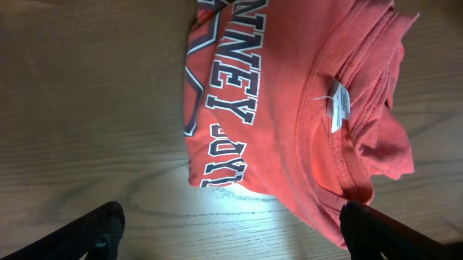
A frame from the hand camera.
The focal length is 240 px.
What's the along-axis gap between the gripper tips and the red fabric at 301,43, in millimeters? approximately 118 millimeters
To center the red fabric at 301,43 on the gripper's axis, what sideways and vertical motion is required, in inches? right 2.1 inches, then up 2.1 inches
